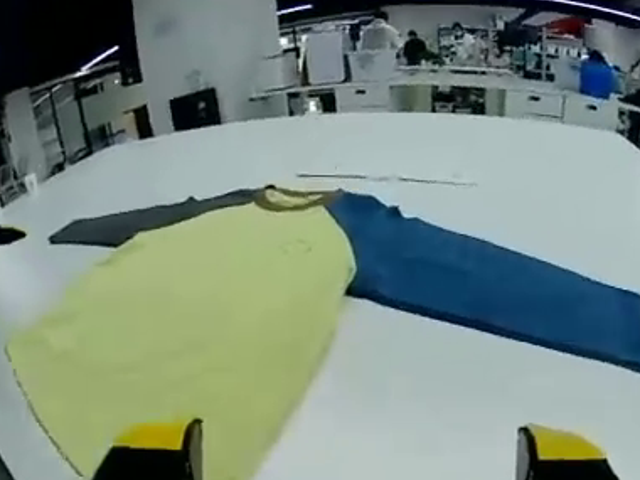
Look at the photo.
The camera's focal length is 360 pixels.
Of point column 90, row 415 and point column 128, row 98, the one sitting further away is point column 128, row 98.
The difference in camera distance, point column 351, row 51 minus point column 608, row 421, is 213.7 cm.
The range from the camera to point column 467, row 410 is 17.7 cm.
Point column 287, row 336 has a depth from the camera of 25.9 cm.
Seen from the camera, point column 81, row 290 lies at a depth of 36.6 cm.
